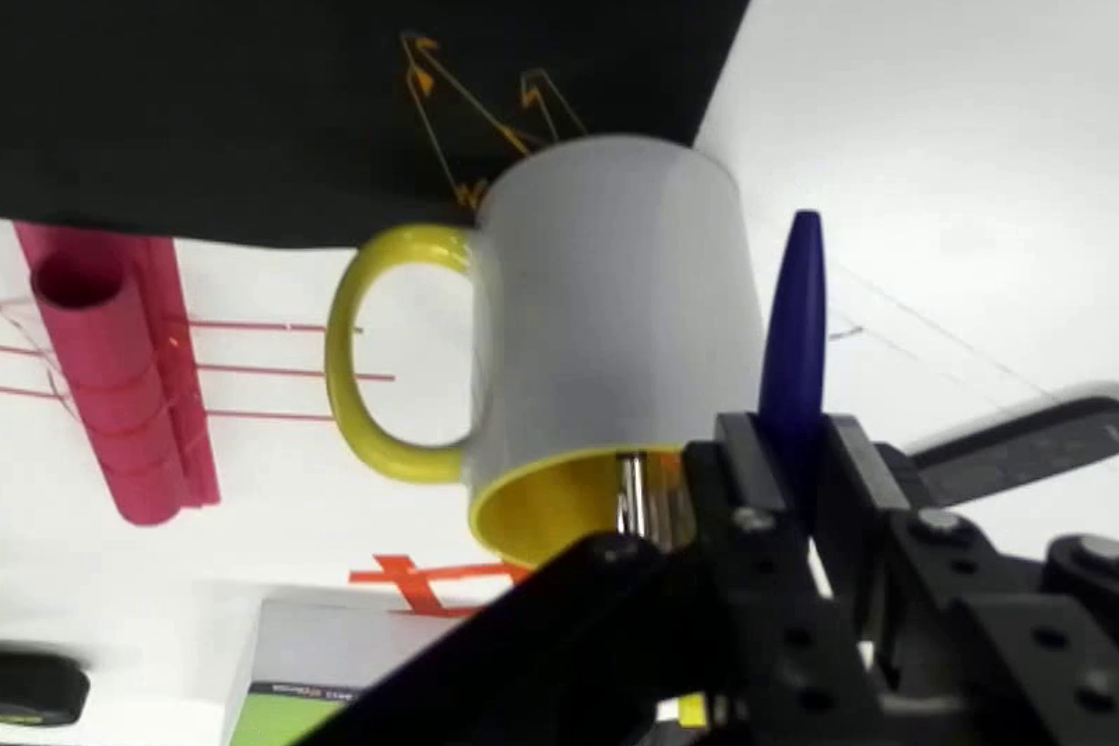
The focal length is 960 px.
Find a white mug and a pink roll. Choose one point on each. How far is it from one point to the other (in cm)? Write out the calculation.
White mug: at (623, 292), depth ~ 23.1 cm
Pink roll: at (122, 418), depth ~ 32.3 cm
Gap in the image plane ~ 17.1 cm
Depth gap = 32.3 - 23.1 = 9.2 cm
Distance = sqrt(gap in the image plane**2 + depth gap**2) = sqrt(17.1**2 + 9.2**2) = 19.4 cm
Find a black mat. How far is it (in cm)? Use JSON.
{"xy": [253, 27], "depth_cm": 22.4}
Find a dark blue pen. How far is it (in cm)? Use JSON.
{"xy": [794, 313], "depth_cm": 16.1}
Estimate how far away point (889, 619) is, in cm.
12.5
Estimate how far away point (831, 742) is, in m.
0.080
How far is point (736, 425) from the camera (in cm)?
15.9
